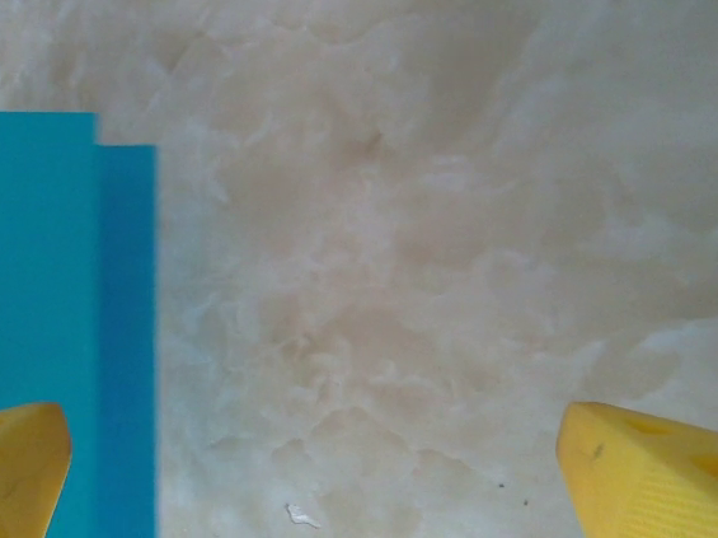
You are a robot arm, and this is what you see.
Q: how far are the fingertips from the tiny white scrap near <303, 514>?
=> 135 mm
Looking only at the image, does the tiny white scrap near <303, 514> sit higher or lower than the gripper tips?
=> lower
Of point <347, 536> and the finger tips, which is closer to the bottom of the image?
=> point <347, 536>
